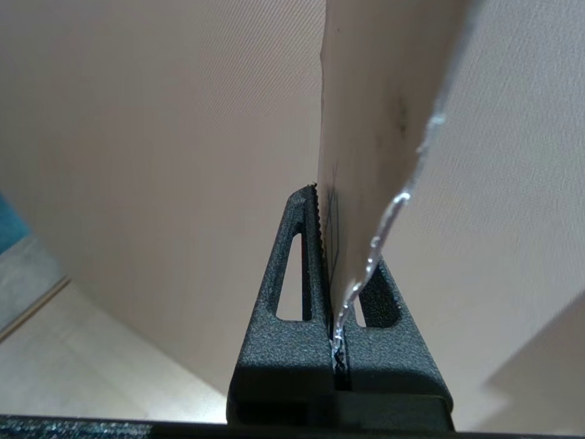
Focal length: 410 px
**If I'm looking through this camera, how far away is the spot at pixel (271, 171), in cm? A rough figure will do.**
25 centimeters

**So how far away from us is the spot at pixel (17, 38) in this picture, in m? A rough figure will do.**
0.31 meters

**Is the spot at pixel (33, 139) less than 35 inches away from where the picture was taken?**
yes

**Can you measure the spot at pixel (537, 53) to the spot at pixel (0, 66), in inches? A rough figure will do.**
17 inches

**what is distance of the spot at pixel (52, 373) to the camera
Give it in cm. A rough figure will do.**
97 centimeters

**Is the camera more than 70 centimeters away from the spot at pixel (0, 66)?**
no

